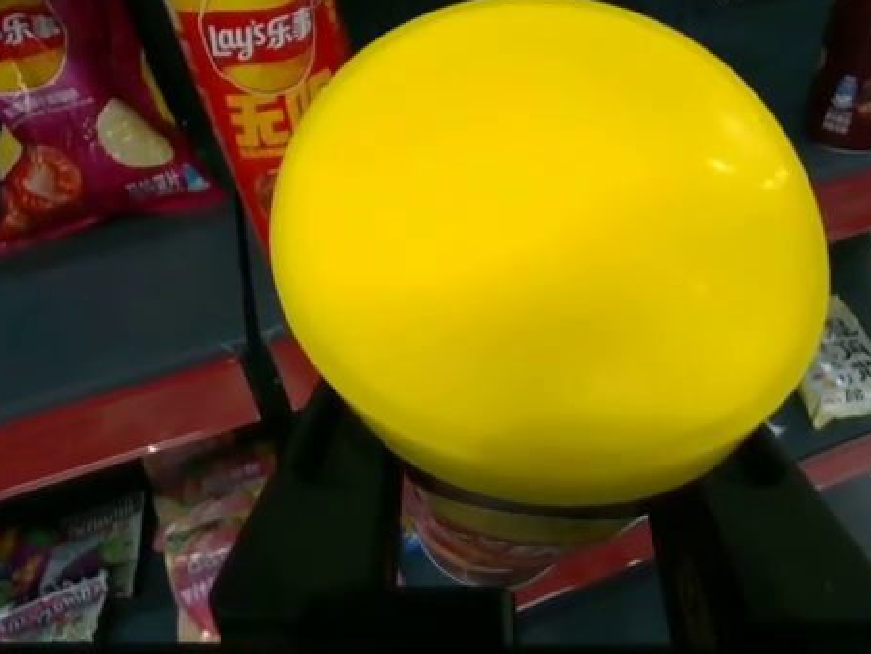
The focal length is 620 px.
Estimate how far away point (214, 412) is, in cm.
32.1
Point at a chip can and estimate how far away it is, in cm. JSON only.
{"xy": [250, 8], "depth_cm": 24.0}
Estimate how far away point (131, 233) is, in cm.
43.6
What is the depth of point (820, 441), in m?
0.725
